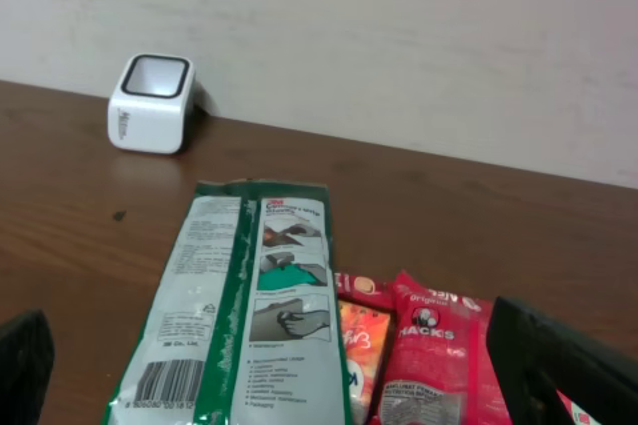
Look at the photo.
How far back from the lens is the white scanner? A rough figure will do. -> From the lens, the white scanner is about 0.50 metres away.
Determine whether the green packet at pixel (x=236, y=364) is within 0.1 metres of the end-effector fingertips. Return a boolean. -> false
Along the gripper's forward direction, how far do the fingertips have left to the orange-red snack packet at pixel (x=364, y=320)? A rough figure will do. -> In the pointing direction, the distance still to close between the jaws and the orange-red snack packet at pixel (x=364, y=320) is 0.15 metres.
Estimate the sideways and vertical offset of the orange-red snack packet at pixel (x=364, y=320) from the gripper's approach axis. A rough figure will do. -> Aligning the claw with the orange-red snack packet at pixel (x=364, y=320) in the gripper's frame takes 0.07 metres right and 0.13 metres down.
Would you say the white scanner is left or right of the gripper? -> From the hand's current position, the white scanner is to the left.
